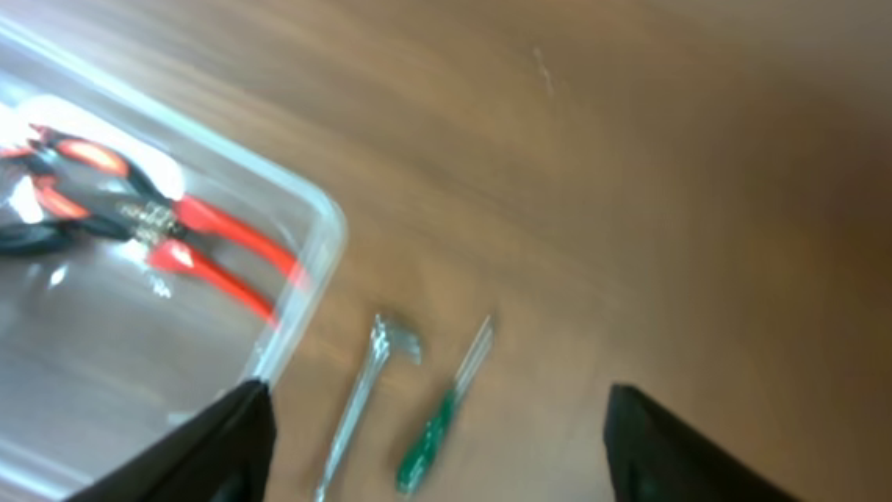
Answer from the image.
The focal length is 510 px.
**Which side of the frame, right or left, holds the container at x=97, y=344?**
left

**If this photo were cropped to just its left half, would most of the container at x=97, y=344 survive the crop?**
yes

